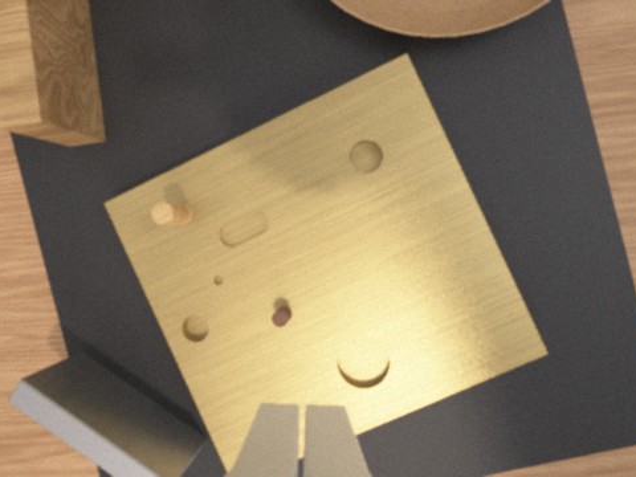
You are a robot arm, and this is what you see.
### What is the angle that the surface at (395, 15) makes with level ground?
38 degrees

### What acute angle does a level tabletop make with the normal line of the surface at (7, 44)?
90 degrees

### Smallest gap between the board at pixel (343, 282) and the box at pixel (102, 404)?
0.8 cm

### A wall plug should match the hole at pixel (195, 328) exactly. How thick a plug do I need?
1.4 cm

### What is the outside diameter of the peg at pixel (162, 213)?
1.0 cm

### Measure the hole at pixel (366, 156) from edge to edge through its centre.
1.6 cm

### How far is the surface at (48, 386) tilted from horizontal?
90 degrees

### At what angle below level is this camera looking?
84 degrees

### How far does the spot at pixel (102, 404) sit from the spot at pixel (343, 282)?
13.1 cm

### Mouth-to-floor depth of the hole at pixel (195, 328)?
0.8 cm

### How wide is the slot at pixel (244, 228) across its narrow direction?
1.2 cm

